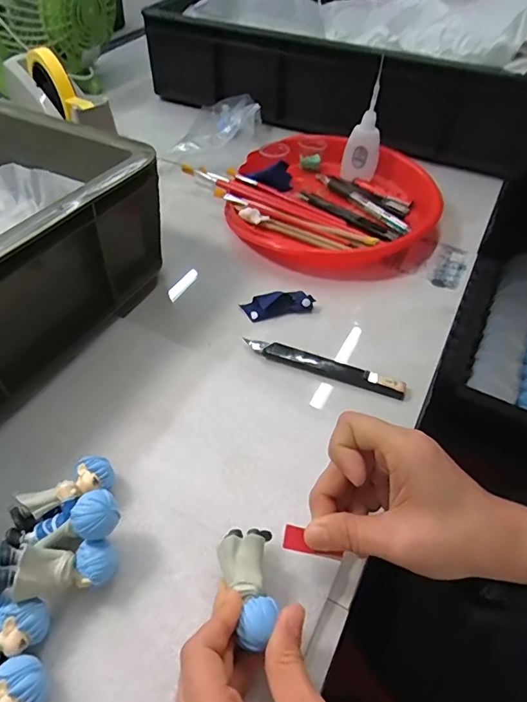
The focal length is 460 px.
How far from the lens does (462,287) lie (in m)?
0.48

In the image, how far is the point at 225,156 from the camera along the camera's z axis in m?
0.62

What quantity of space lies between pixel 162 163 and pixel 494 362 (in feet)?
1.76

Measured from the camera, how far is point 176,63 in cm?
69.2

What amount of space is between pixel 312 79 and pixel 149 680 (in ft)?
2.13

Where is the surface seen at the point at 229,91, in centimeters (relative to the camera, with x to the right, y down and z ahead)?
(-5.1, -38.5, 68.5)

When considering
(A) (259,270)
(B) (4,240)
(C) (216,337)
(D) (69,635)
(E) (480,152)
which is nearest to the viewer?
(D) (69,635)

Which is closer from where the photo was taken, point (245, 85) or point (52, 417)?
point (52, 417)

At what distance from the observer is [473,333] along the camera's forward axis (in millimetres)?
674

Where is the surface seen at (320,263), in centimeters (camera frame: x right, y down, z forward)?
(5.7, -8.9, 46.6)

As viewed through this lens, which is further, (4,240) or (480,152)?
(480,152)

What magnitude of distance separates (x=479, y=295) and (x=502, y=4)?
0.43 metres

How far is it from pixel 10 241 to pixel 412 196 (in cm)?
45.4

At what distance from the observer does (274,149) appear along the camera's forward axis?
58.6cm

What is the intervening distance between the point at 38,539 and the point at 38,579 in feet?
0.09

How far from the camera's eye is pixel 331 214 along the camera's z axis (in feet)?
1.74

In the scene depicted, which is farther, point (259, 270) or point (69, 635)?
point (259, 270)

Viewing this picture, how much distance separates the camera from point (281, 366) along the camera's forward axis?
39.7cm

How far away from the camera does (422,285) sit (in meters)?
0.47

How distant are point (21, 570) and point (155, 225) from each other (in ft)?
1.01

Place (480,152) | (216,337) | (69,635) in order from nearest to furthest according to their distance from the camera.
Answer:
(69,635) < (216,337) < (480,152)

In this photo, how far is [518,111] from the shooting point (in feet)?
1.82

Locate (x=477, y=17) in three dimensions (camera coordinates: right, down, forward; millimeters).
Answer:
(356, -554, 769)
